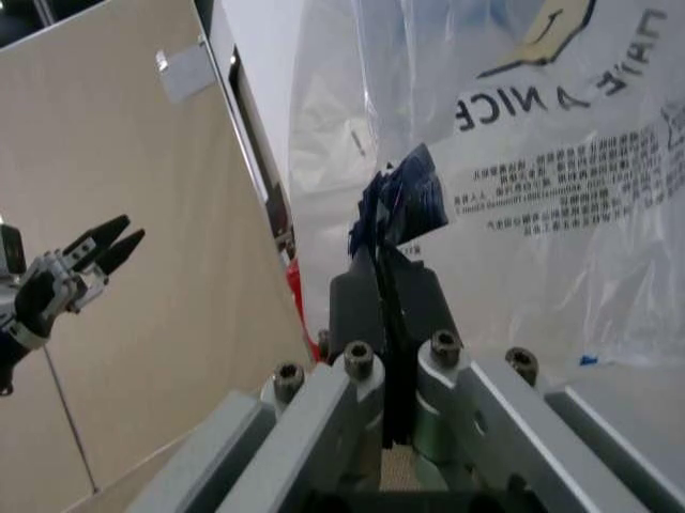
Estimate the true distance between pixel x=97, y=124 and pixel x=193, y=92. Round it. about 0.5 meters
Give me the range from the camera to pixel x=125, y=177. Round it. about 2.0 meters
How far does pixel x=72, y=100 lie from the point of view of this shot? Round it. about 1.9 meters
Please tell me the depth of pixel x=210, y=388 as seen from the camera. Round it. about 2.1 meters
